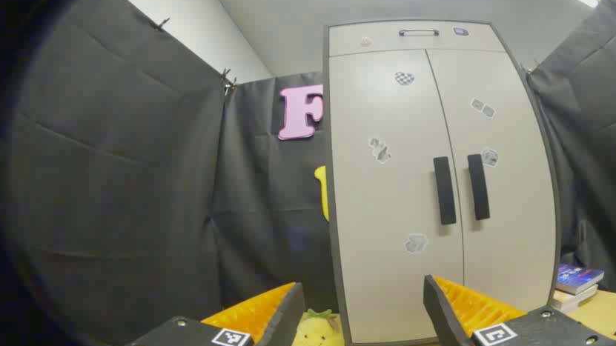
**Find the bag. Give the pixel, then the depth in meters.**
Bag not visible.

**Is there a yellow smiling plush toy in view?**
Yes.

